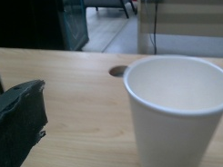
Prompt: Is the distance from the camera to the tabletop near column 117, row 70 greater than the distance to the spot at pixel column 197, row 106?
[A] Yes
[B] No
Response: [A] Yes

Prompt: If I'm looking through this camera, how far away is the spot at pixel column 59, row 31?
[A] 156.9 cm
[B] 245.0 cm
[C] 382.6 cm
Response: [A] 156.9 cm

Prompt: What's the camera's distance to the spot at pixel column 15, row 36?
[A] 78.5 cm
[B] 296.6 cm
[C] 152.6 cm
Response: [C] 152.6 cm

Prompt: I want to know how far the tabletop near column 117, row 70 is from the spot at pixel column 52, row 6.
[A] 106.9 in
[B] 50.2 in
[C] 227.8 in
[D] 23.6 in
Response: [B] 50.2 in

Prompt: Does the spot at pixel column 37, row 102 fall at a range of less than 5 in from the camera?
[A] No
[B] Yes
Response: [B] Yes

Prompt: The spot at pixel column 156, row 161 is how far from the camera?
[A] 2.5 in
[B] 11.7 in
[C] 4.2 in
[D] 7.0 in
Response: [D] 7.0 in

